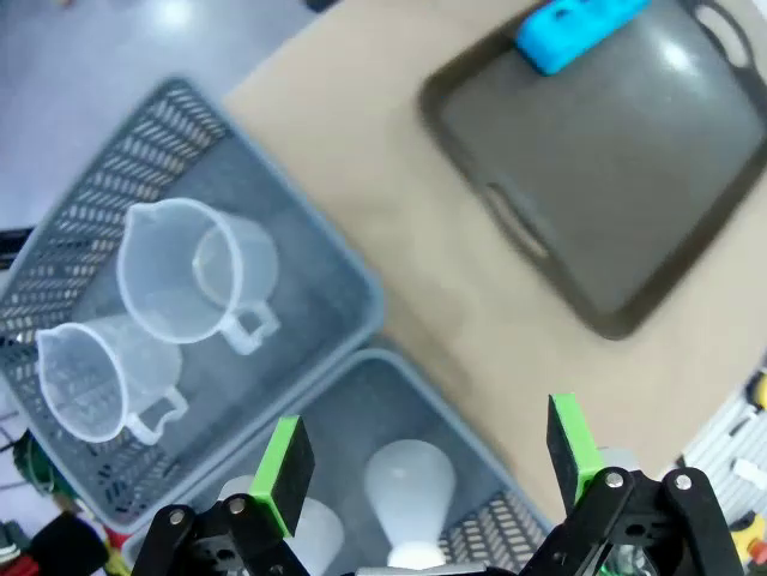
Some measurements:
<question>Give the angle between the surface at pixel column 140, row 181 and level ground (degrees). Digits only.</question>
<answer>88</answer>
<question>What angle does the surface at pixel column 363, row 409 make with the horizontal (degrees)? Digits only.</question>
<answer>1</answer>
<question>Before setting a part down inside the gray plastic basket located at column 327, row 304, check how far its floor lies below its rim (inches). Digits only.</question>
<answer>5</answer>
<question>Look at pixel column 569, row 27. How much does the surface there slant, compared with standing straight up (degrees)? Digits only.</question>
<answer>85</answer>
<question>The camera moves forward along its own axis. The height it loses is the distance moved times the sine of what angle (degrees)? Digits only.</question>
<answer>85</answer>
